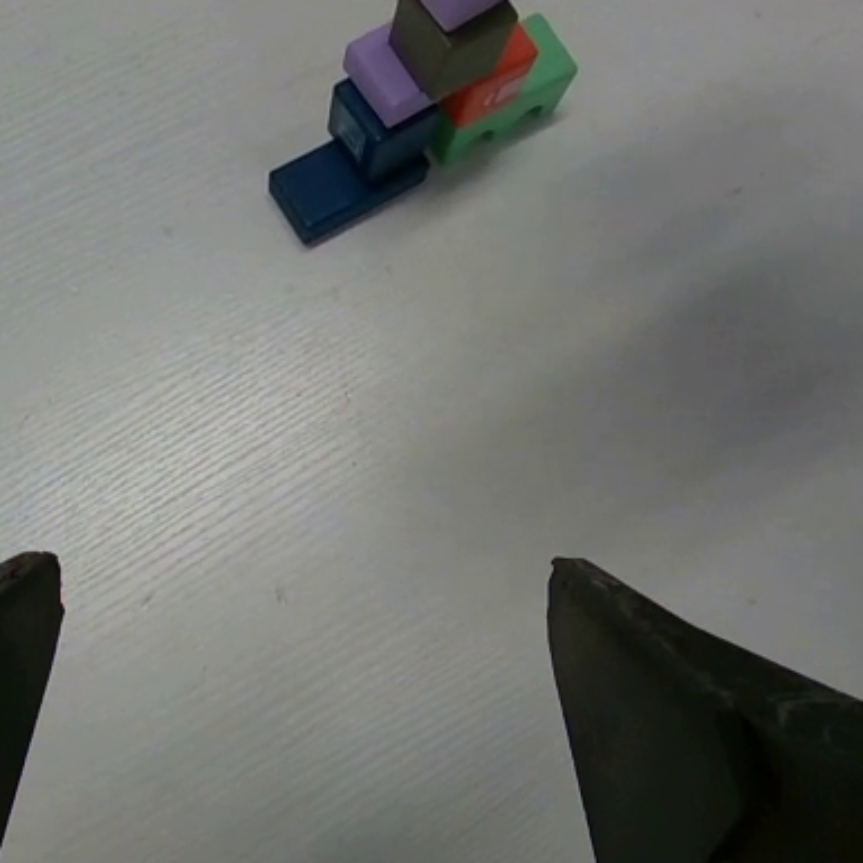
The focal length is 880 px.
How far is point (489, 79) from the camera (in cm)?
31.6
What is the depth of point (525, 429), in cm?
35.3
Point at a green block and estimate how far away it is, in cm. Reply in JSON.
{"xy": [554, 70], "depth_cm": 35.1}
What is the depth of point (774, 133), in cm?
39.0
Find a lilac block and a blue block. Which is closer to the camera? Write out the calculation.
Lilac block: at (375, 66), depth ≈ 30.9 cm
Blue block: at (319, 189), depth ≈ 34.8 cm
Comparison: 30.9 < 34.8
Closer: lilac block
